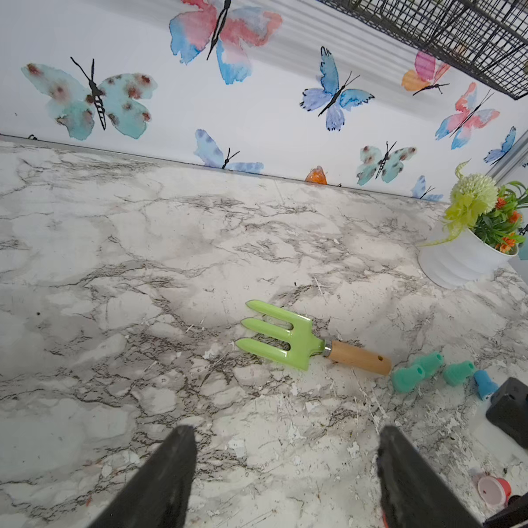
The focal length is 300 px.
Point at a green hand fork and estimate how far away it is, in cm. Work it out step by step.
Location: (306, 345)
Edge pixels: (241, 322), (390, 370)
Span in the image = sqrt((390 - 241)**2 + (370 - 322)**2) = 157 px
Physical span ~ 18.8 cm
Depth = focal length * physical span / span in the image = 300 * 18.8 / 157 = 35.9 cm
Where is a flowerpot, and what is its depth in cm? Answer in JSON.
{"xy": [462, 259], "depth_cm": 49.3}
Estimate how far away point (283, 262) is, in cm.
43.7
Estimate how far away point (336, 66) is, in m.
0.479
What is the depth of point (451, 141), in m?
0.682
